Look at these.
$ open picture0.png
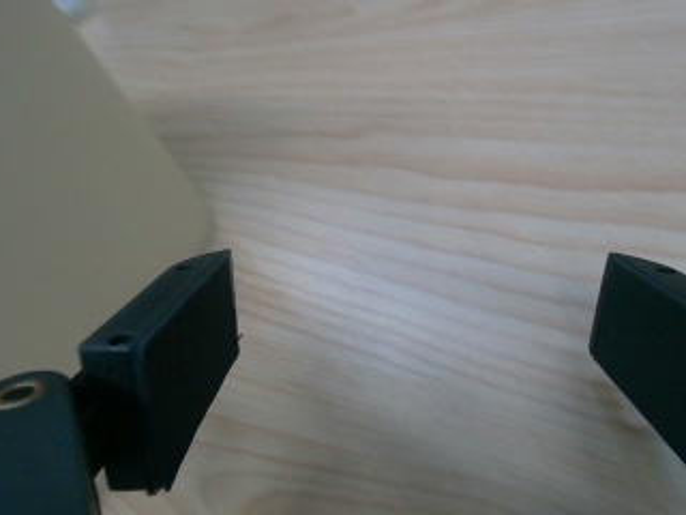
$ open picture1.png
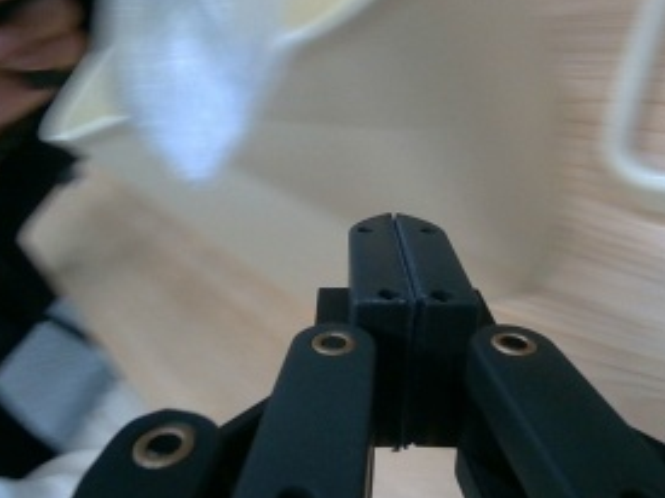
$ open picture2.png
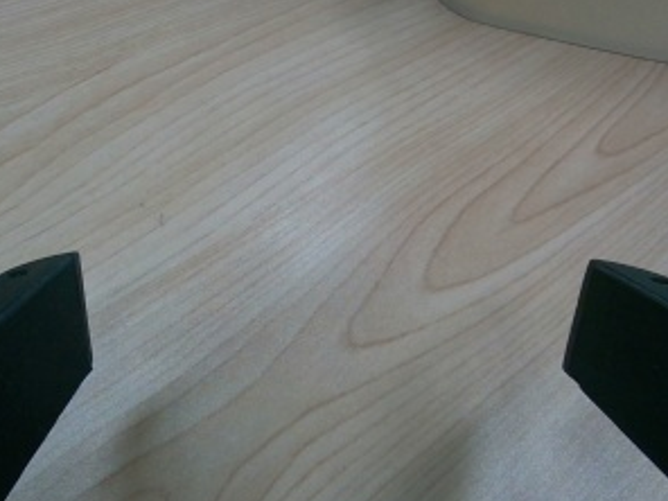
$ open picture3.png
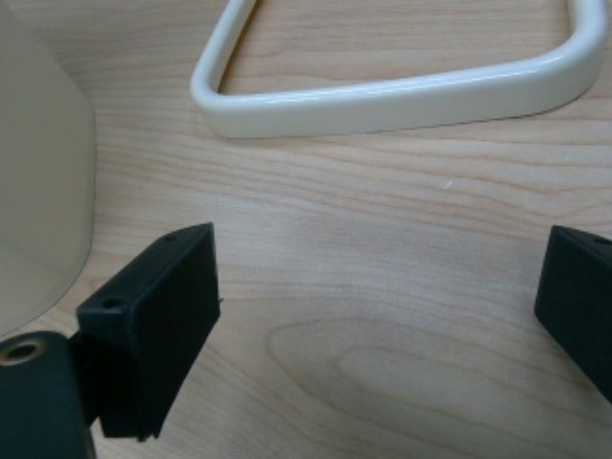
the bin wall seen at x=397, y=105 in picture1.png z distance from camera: 14.6 cm.
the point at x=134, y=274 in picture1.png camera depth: 40.6 cm.
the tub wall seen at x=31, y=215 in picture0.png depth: 10.0 cm.
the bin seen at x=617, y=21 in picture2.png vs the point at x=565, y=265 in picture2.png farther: The bin seen at x=617, y=21 in picture2.png.
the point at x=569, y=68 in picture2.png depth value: 20.7 cm.
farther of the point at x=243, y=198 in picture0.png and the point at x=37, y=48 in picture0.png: The point at x=243, y=198 in picture0.png.
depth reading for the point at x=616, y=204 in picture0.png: 12.7 cm.
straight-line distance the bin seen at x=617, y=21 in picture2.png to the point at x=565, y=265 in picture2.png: 12.0 cm.
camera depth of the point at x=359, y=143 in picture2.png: 16.5 cm.
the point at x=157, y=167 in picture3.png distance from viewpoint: 18.2 cm.
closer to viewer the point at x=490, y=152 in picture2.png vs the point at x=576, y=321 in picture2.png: The point at x=576, y=321 in picture2.png.
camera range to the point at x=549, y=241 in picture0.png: 12.8 cm.
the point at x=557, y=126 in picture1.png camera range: 24.9 cm.
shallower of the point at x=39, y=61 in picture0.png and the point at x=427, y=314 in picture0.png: The point at x=39, y=61 in picture0.png.
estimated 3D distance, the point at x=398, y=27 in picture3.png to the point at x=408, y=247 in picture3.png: 11.4 cm.
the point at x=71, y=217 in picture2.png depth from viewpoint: 13.2 cm.
